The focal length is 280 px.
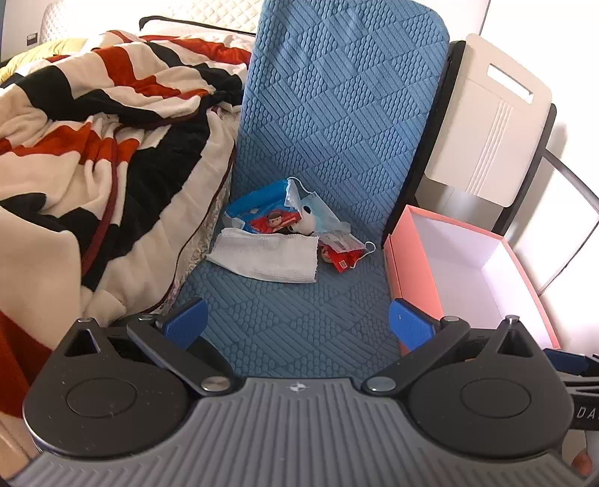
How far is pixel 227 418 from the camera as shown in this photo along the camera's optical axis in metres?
0.048

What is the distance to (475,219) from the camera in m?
0.942

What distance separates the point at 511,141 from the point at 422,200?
101.7 centimetres

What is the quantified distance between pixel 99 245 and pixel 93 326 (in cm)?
20.6

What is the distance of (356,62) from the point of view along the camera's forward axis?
17.32 inches

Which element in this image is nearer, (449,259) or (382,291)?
(382,291)

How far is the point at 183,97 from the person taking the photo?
1.680ft

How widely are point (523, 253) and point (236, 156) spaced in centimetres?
82.0

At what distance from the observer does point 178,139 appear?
435mm

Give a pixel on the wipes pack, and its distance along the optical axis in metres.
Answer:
(262,215), 0.540 metres

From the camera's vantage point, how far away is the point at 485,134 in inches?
19.19

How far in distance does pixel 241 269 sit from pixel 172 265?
151mm

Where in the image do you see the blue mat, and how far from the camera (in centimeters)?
[300, 318], 43.5 centimeters

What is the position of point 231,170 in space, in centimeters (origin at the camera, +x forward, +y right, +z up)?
(56.5, -14.2, 13.5)

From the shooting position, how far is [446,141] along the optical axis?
505 millimetres

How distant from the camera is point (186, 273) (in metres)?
0.447

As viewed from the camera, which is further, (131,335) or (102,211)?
(102,211)

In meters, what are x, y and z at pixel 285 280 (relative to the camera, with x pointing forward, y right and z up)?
(0.482, -0.025, -0.078)

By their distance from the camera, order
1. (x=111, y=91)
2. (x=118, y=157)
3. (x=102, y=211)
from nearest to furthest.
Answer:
(x=102, y=211)
(x=118, y=157)
(x=111, y=91)
